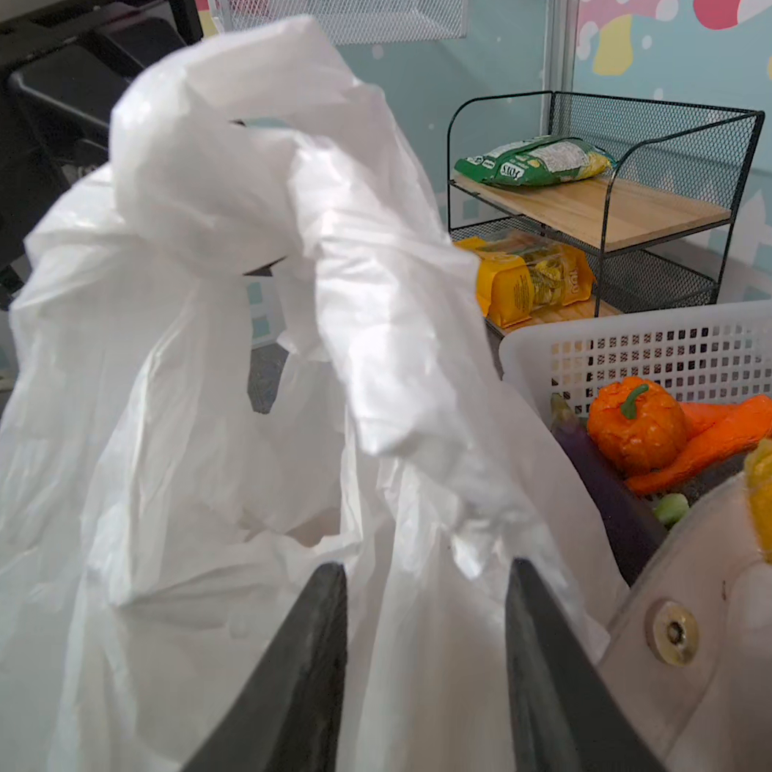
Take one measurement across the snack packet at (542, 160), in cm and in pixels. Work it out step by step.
Physical size: about 16.2 cm
Edges: (465, 175), (600, 150)
Size in pixels = sqrt((600 - 465)^2 + (175 - 150)^2) = 137 px
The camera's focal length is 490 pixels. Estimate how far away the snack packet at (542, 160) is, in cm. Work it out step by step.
Depth = focal length * physical size / size in pixels = 490 * 16.2 / 137 = 57.9 cm
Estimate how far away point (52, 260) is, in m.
0.100
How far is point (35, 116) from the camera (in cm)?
12.4
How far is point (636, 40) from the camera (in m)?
0.653
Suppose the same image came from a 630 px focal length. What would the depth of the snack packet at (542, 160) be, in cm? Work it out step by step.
Depth = focal length * physical size / size in pixels = 630 * 16.2 / 137 = 74.5 cm
